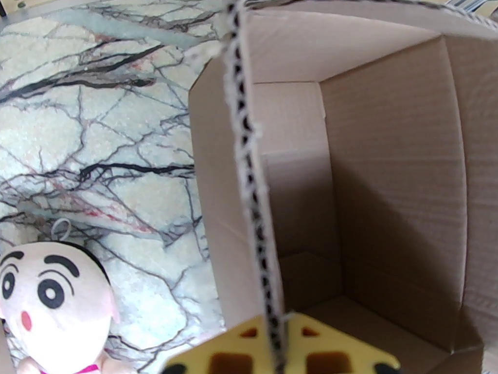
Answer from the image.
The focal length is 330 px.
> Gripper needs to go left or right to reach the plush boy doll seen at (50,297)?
left
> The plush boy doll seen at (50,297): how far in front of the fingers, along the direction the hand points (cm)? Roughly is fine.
5 cm
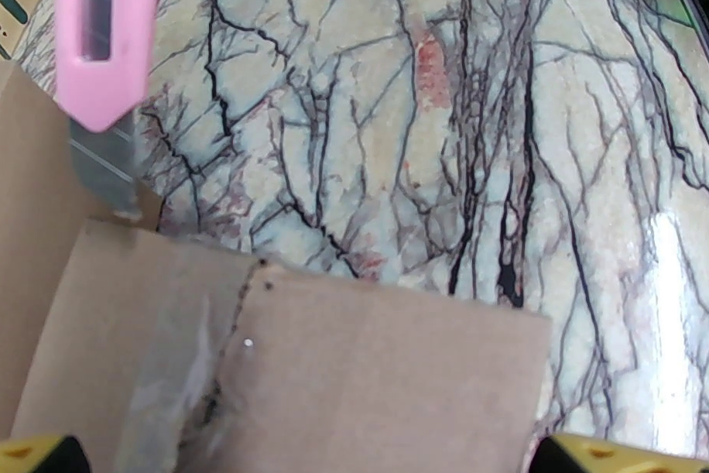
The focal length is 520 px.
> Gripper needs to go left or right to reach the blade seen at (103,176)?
left
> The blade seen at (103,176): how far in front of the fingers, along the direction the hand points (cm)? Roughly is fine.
5 cm
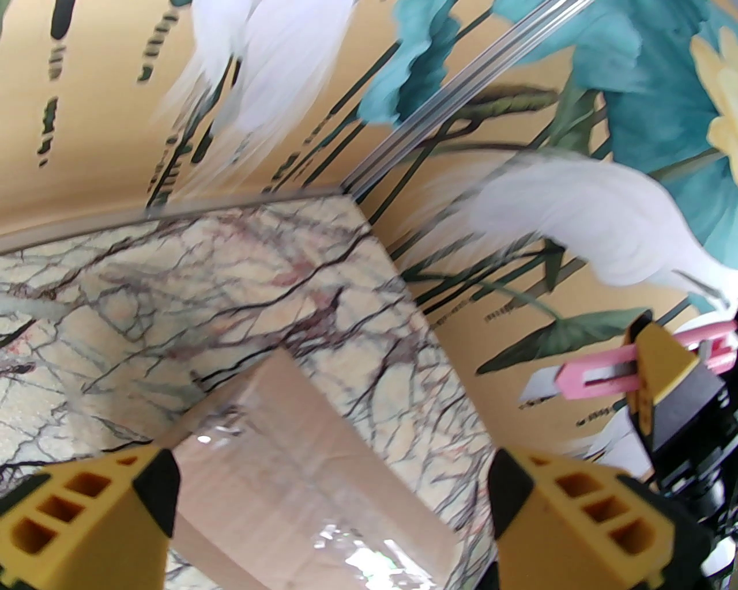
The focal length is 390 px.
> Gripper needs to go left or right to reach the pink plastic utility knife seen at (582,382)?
right
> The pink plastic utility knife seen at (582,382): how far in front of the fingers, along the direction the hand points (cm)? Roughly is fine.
6 cm
